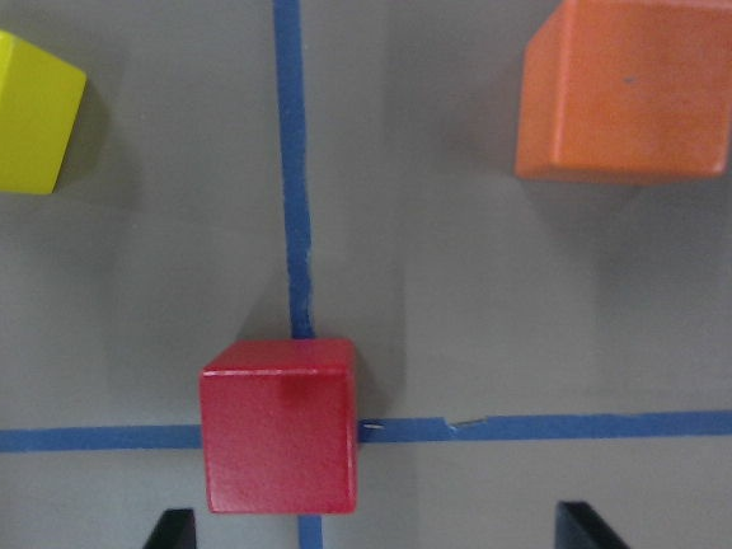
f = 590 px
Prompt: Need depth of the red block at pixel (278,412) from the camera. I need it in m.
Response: 0.189

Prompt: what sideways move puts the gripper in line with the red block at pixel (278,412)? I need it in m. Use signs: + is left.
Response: 0.028

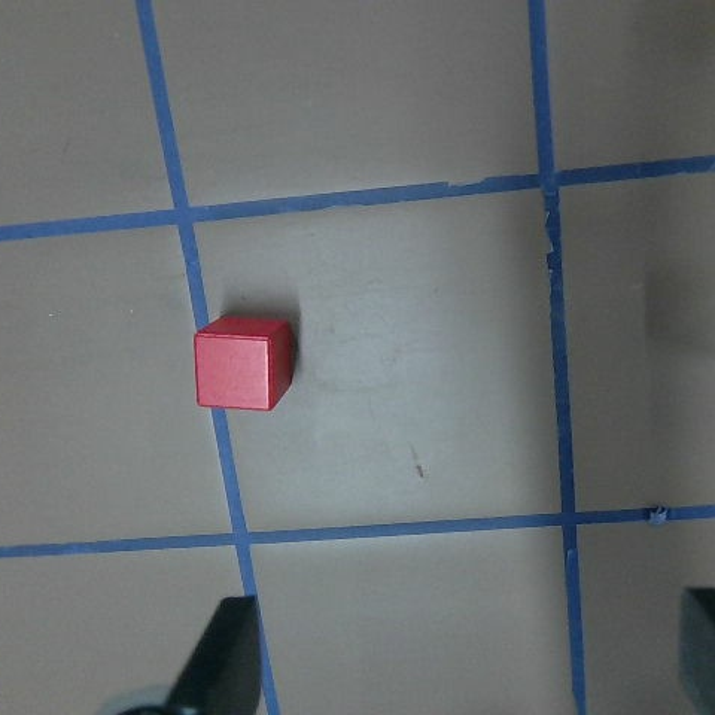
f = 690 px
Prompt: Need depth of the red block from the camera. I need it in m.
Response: 0.426

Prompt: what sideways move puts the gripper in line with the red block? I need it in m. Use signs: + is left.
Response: 0.118

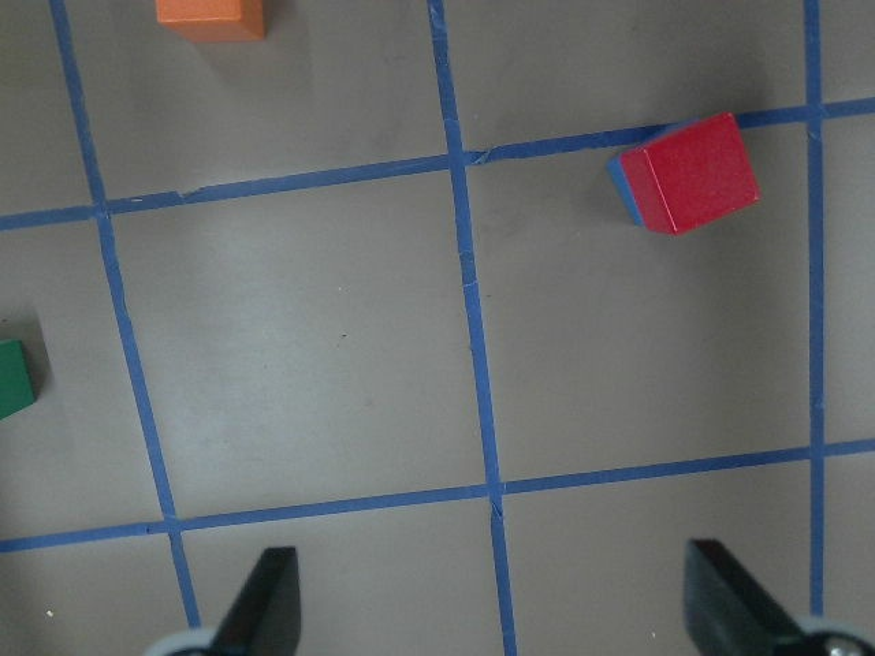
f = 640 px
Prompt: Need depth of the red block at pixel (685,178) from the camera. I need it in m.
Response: 0.336

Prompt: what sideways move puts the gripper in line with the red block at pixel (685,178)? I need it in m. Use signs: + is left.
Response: -0.117

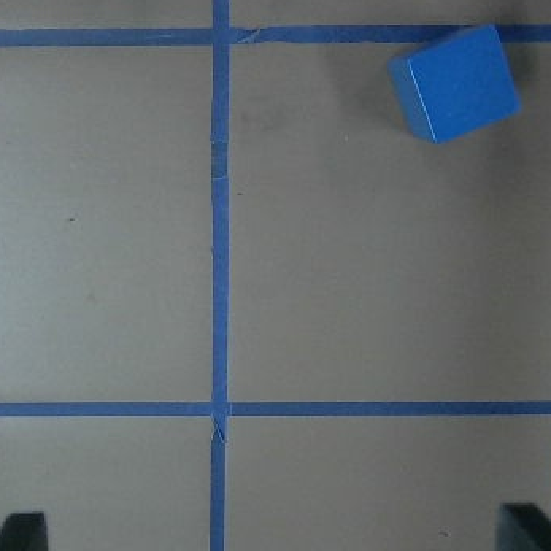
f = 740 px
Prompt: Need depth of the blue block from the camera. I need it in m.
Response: 0.392

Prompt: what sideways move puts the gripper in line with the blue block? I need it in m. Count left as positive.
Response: -0.116

